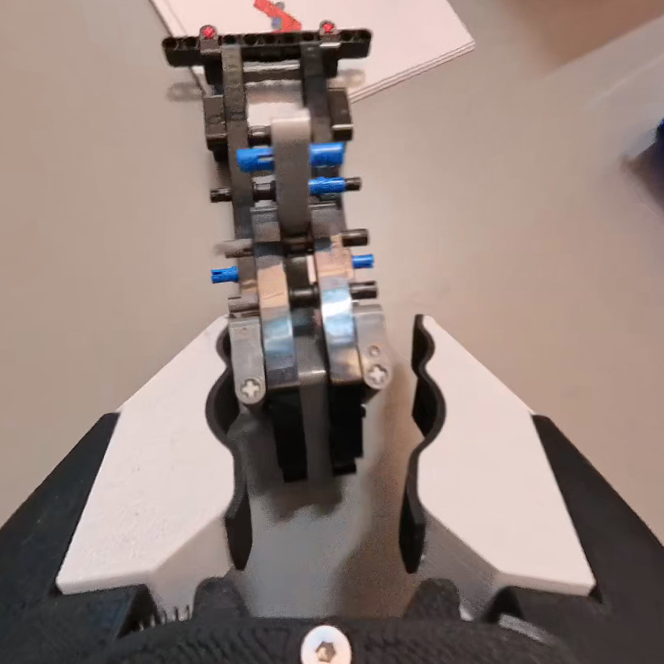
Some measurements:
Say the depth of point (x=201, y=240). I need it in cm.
18.1 cm from the camera.

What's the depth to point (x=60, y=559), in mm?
It's 61 mm away.

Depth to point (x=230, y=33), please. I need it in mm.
I'd say 205 mm.

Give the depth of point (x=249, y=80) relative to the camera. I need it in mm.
Roughly 189 mm.

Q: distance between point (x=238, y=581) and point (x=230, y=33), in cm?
Best guess: 23.4 cm.

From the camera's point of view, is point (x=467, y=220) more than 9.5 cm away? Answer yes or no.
yes

